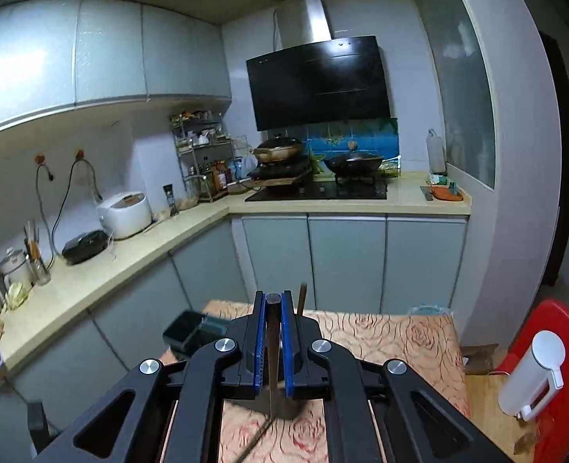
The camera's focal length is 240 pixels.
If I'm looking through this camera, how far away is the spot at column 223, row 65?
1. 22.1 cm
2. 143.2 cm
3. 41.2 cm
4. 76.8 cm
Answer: 2
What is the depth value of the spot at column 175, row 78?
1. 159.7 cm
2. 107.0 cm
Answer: 2
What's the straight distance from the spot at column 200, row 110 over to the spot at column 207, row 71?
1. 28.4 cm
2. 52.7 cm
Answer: 1
